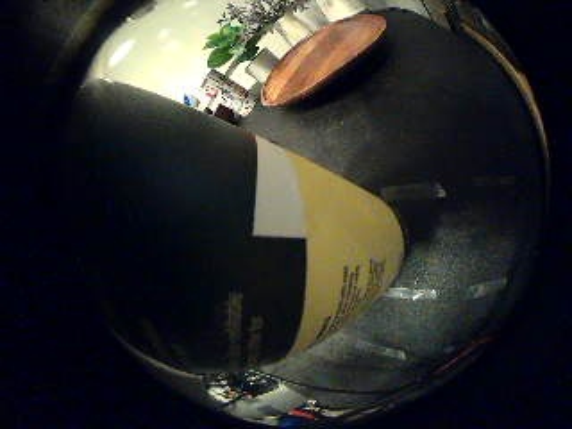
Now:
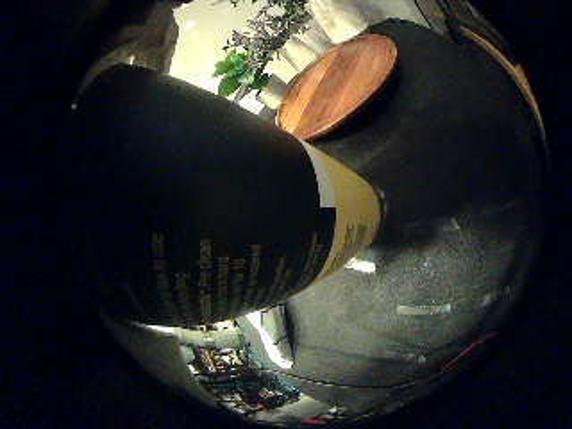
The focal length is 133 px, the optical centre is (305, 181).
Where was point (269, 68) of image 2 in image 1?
[261, 42]
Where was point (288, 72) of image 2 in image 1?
[280, 46]
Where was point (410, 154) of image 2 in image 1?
[392, 116]
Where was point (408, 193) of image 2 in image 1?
[389, 153]
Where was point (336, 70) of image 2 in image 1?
[326, 43]
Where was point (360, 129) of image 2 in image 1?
[343, 95]
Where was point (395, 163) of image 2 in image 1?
[376, 124]
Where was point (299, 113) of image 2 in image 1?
[284, 82]
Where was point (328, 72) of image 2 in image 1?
[317, 45]
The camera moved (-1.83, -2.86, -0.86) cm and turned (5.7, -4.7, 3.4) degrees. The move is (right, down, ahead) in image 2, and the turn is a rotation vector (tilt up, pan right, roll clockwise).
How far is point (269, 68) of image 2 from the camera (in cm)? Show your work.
Same point in image 1: (261, 42)
Lens distortion: too large to triangulate
Depth ≈ 43.1 cm
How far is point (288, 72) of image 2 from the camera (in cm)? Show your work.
Same point in image 1: (280, 46)
Lens distortion: too large to triangulate
Depth ≈ 44.3 cm
